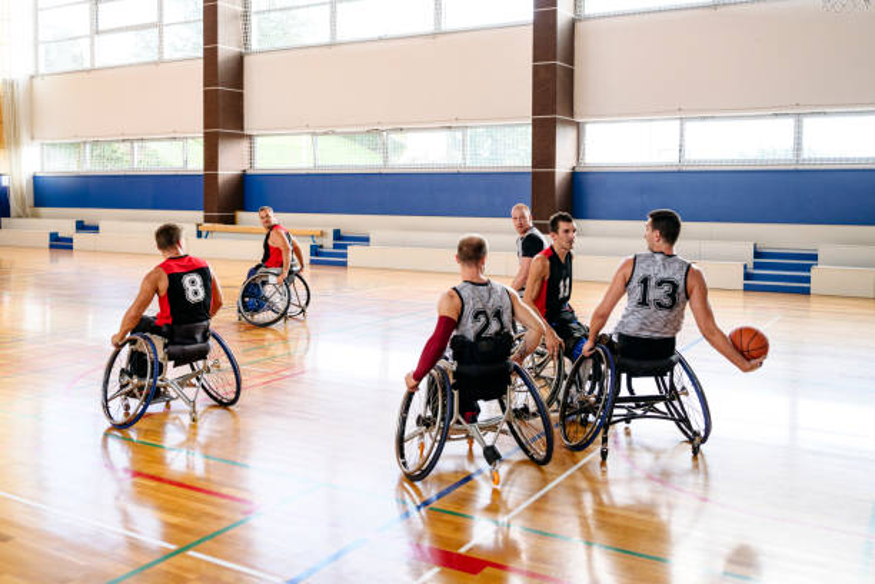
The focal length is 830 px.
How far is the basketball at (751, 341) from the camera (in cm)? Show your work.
Opposite edges: (730, 340), (768, 340)
True span ≈ 18.2 cm
Apparent span = 768 − 730 = 38 px
Distance = focal length × true span / apparent span = 830 × 18.2 / 38 = 397.5 cm
